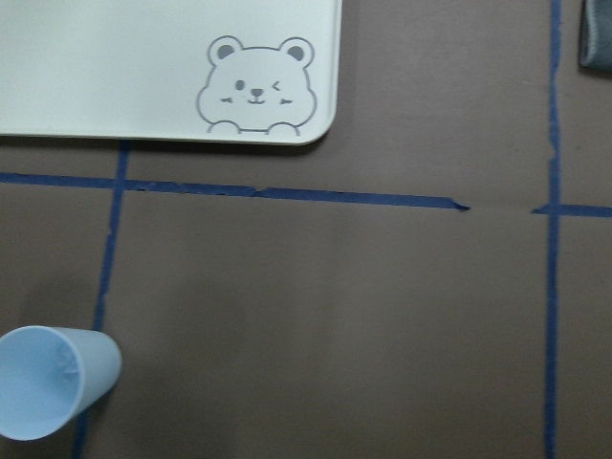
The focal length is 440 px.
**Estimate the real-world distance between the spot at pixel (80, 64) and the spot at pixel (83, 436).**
346 mm

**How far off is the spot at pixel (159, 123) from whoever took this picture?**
419 mm

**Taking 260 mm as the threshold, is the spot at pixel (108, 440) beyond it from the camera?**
yes

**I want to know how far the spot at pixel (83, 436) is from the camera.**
381 mm

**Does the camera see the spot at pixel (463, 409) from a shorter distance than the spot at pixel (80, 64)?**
yes

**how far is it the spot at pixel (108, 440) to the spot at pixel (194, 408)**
79 mm

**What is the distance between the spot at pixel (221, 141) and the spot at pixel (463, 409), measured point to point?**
315 mm

